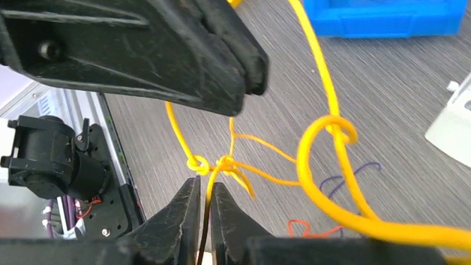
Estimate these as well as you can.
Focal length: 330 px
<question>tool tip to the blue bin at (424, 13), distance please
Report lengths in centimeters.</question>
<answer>Close to 31.1cm.</answer>
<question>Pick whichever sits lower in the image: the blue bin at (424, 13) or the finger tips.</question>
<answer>In the image, the finger tips appear lower than the blue bin at (424, 13).</answer>
